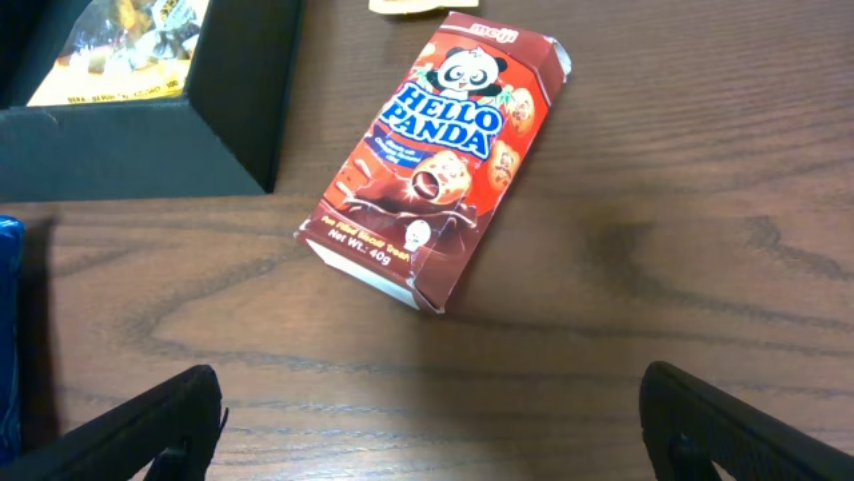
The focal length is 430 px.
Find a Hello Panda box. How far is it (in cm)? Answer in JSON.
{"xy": [395, 225], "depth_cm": 17.8}
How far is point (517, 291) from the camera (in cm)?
20.6
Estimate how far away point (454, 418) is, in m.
0.188
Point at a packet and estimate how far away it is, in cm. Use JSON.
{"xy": [126, 55], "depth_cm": 21.7}
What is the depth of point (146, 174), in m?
0.215
